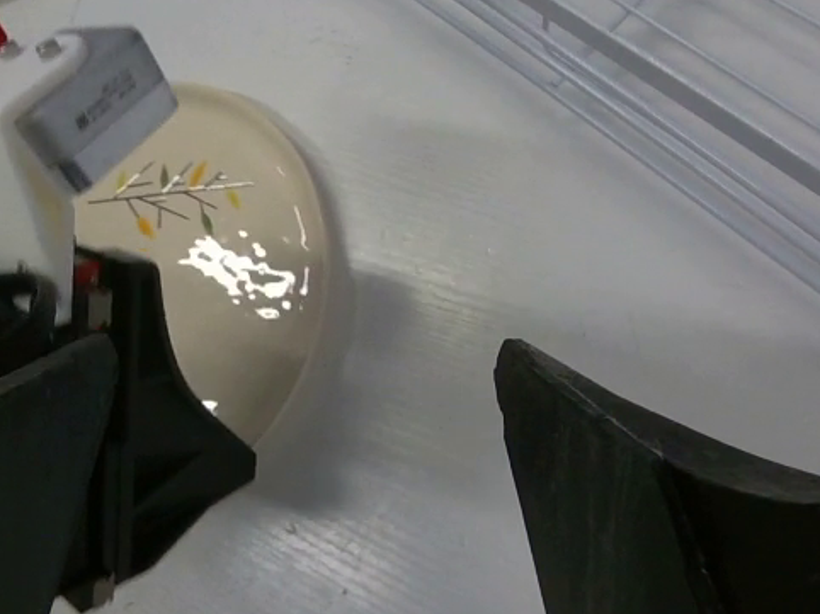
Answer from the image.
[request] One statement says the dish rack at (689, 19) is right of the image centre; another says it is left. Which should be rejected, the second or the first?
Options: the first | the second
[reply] the second
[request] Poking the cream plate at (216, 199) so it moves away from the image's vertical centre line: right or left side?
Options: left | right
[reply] right
